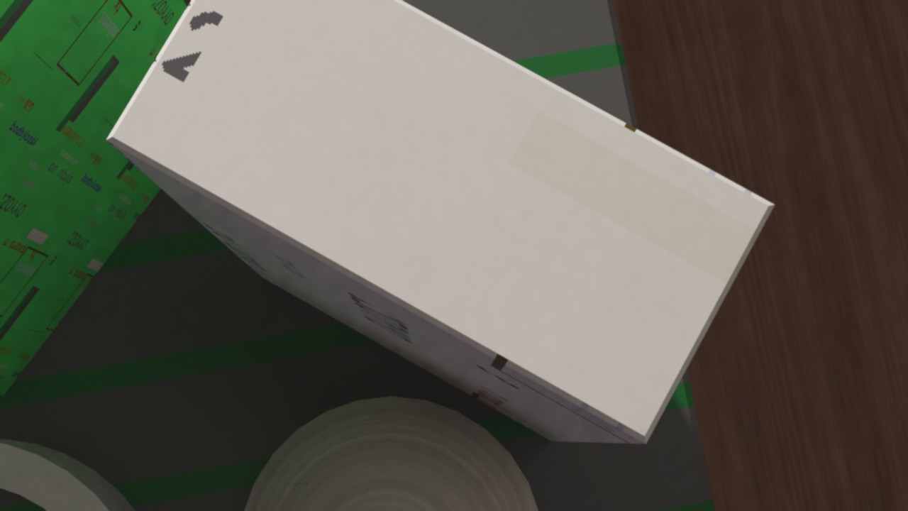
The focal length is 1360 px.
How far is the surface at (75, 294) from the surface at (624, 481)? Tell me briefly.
Around 0.152 m.
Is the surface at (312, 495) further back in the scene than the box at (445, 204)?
yes
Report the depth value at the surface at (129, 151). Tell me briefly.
Close to 0.195 m.
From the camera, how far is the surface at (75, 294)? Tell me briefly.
Somewhere near 0.359 m.
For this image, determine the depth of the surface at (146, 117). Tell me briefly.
The surface at (146, 117) sits about 0.195 m away.
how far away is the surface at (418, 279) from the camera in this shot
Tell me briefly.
Depth: 0.193 m.
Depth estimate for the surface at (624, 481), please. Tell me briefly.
Approximately 0.358 m.
